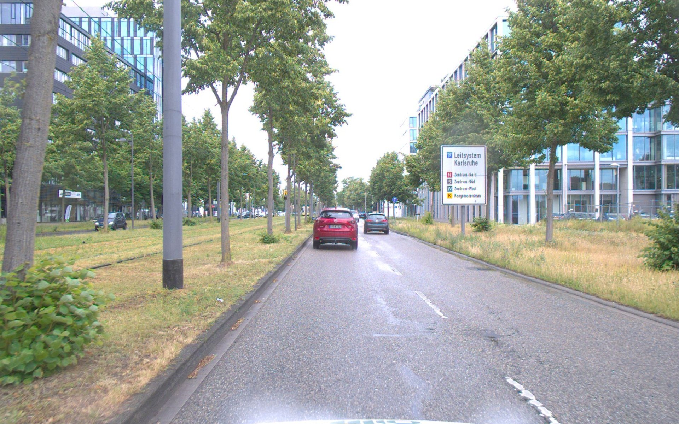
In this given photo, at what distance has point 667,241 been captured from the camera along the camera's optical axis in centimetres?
1444

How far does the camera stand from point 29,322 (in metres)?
4.60

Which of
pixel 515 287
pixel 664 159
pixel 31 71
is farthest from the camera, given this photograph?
pixel 664 159

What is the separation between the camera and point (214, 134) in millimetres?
64530

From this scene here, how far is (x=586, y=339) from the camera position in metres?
6.90

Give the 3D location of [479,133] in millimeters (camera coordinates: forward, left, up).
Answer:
(34036, -7988, 4259)

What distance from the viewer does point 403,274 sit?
14.6 metres

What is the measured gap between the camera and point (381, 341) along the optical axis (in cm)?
676

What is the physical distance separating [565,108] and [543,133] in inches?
58.5

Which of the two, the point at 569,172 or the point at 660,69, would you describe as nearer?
the point at 660,69

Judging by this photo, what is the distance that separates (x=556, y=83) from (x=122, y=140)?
96.2ft

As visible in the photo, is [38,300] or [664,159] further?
[664,159]

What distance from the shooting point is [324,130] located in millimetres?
33697

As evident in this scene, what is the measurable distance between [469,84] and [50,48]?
30.9 meters

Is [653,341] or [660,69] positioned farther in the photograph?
[660,69]

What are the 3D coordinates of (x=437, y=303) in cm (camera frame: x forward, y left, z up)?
(980, -159, -156)

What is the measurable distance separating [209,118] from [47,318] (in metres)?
61.8

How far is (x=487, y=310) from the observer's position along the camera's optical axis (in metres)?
9.01

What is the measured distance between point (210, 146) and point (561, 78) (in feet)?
128

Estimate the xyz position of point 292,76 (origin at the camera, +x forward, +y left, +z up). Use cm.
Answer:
(1577, 145, 347)

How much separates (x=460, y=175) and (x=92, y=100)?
2061cm

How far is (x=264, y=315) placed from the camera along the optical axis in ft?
27.9

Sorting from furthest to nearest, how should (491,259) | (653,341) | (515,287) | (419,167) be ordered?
(419,167), (491,259), (515,287), (653,341)
